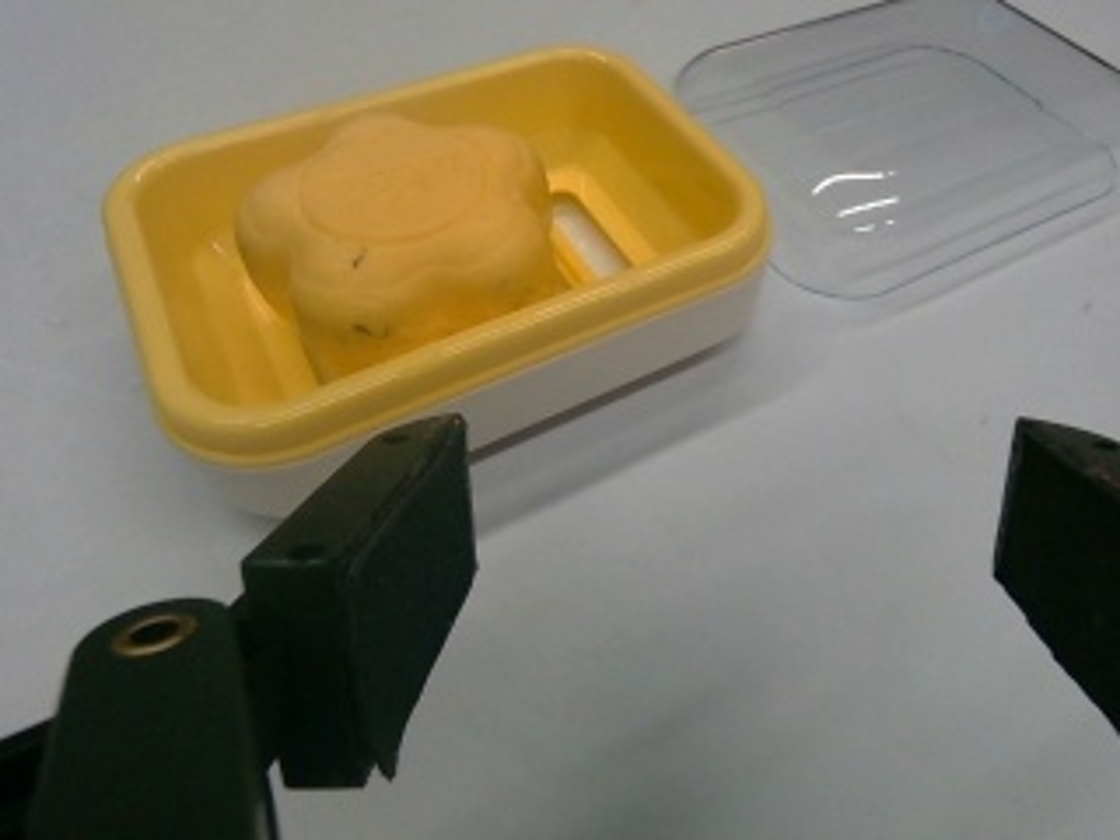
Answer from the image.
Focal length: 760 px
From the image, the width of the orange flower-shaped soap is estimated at 6.2 centimetres.
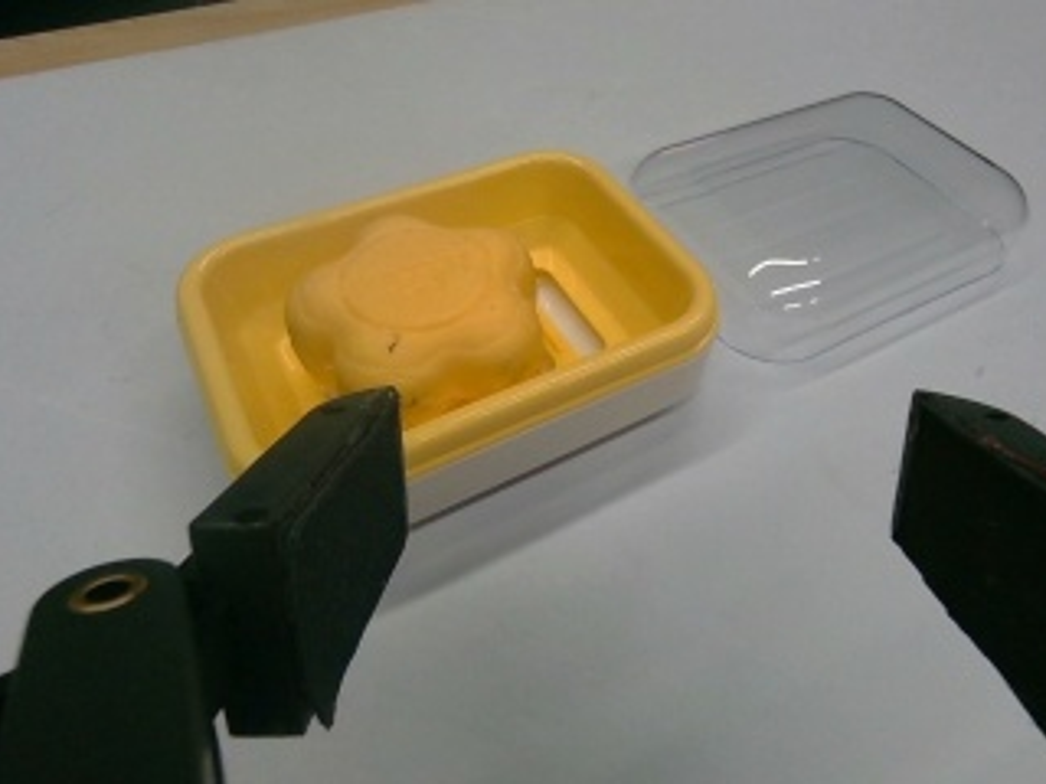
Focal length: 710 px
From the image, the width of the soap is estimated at 6.2 centimetres.
